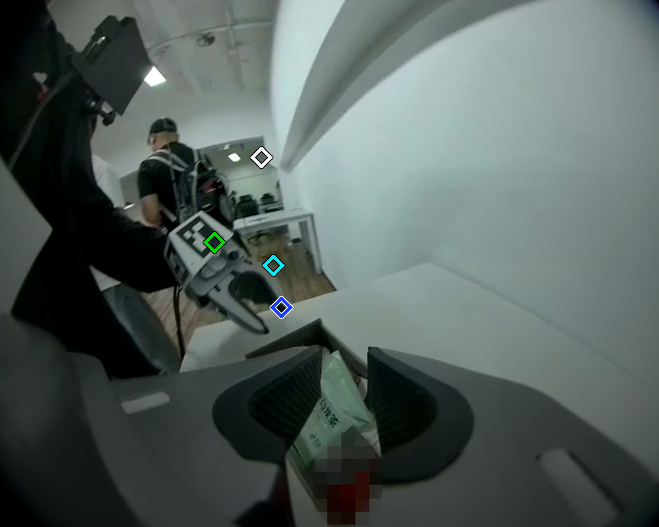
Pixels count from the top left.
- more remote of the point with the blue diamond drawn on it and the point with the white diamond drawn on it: The point with the white diamond drawn on it.
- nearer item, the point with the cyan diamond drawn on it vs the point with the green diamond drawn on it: The point with the green diamond drawn on it.
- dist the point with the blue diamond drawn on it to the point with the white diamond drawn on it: 416.7 centimetres.
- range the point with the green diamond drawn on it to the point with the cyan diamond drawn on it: 247.9 centimetres.
